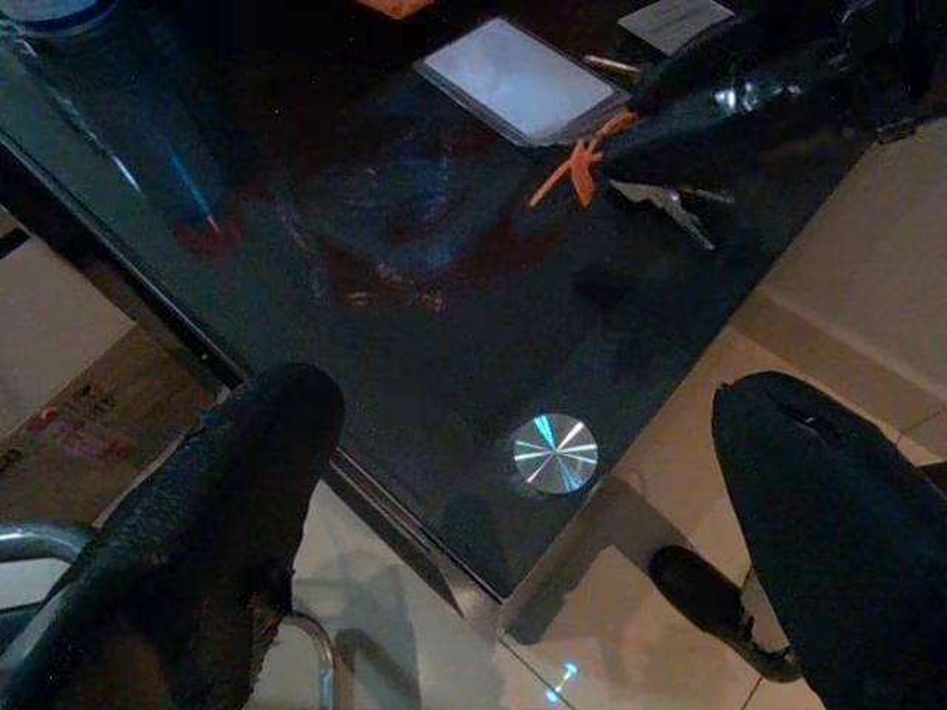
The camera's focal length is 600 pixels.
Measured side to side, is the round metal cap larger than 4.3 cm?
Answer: no
